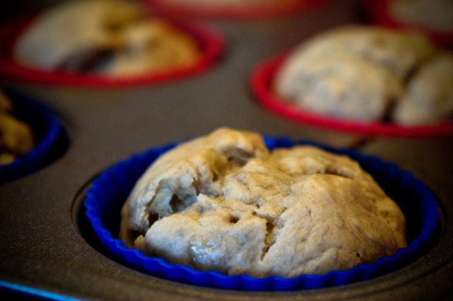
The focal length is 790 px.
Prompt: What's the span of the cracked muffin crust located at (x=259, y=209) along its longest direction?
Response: 2.1 inches

